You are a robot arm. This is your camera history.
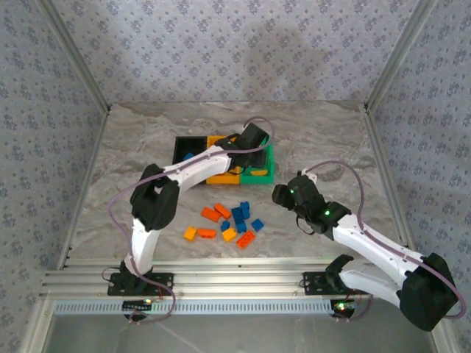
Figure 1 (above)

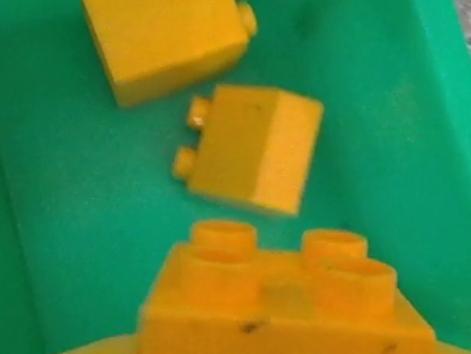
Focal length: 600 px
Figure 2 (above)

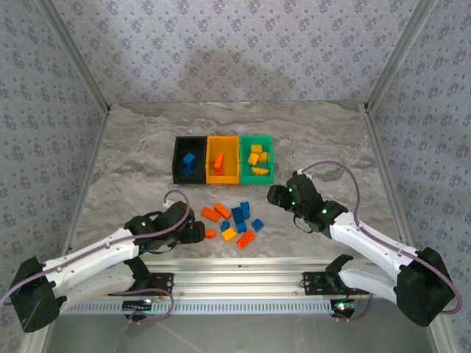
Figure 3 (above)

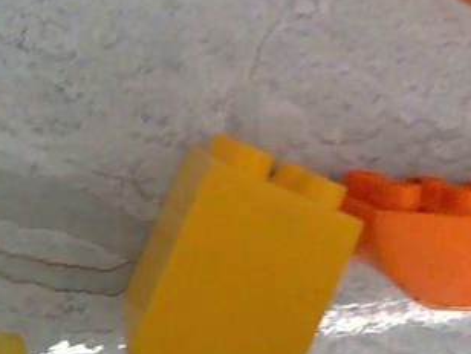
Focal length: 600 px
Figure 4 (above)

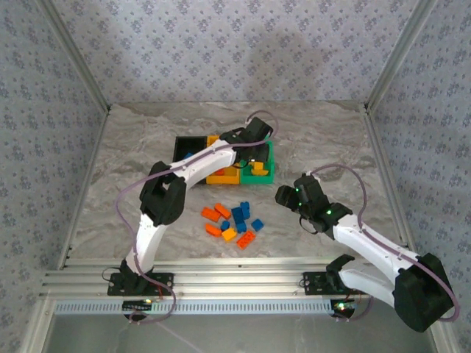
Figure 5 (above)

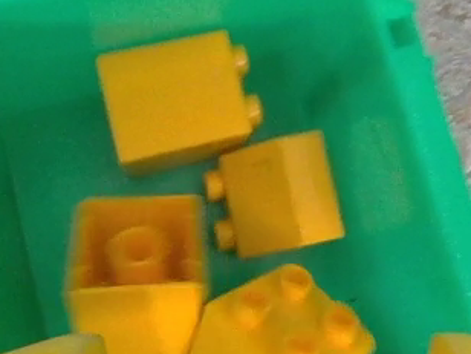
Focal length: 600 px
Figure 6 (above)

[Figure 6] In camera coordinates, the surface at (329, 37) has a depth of 16 cm.
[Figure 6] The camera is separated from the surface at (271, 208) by 18 cm.
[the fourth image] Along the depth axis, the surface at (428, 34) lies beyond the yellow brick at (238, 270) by 3 cm.
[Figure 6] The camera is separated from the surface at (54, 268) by 19 cm.
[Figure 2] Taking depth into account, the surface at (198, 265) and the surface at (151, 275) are 12 cm apart.
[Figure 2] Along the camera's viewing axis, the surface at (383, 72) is 14 cm out.
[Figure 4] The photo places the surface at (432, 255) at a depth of 12 cm.
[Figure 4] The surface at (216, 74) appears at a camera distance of 13 cm.
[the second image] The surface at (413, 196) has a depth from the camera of 14 cm.
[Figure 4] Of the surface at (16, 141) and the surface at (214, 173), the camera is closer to the surface at (214, 173).
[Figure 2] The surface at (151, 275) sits 18 cm from the camera.
